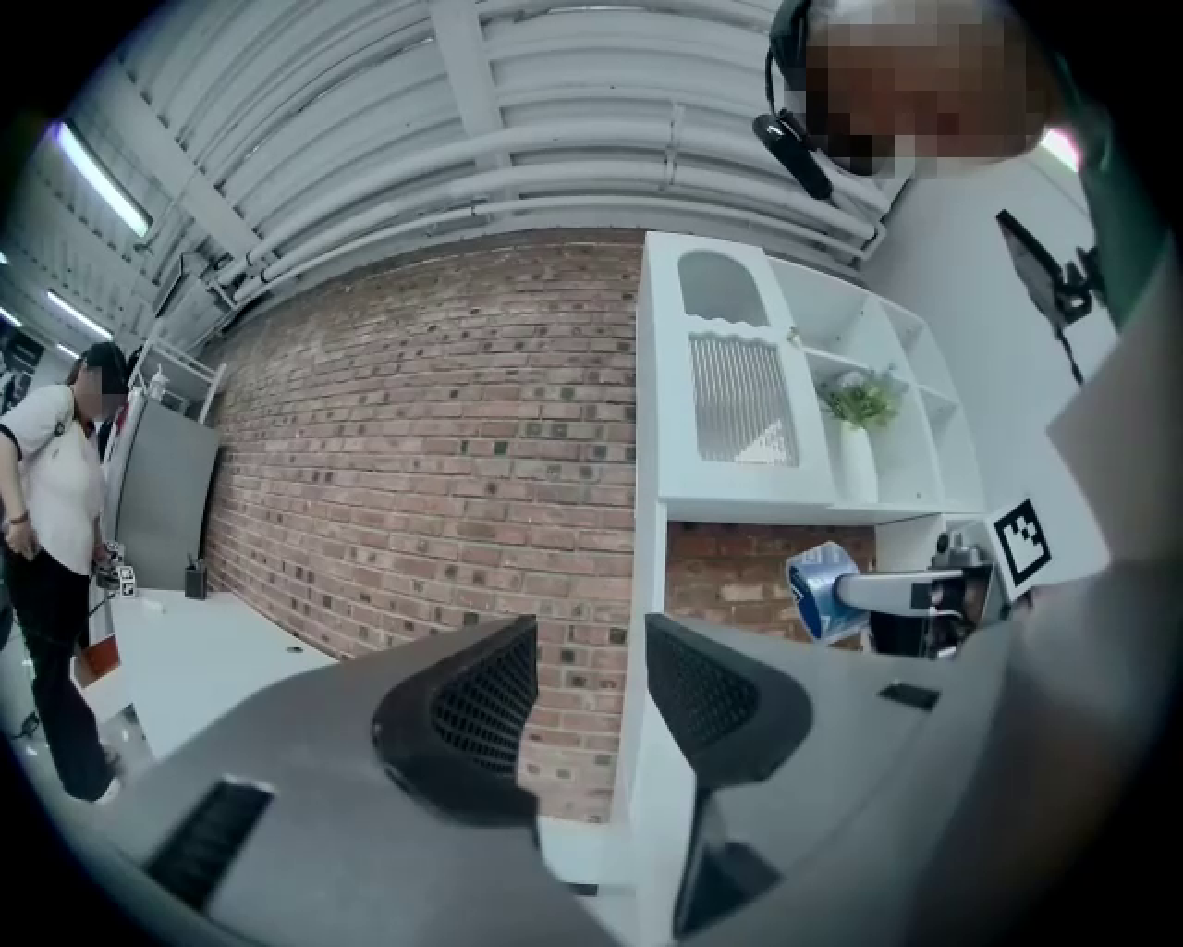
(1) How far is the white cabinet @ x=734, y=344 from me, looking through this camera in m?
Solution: About 0.459 metres
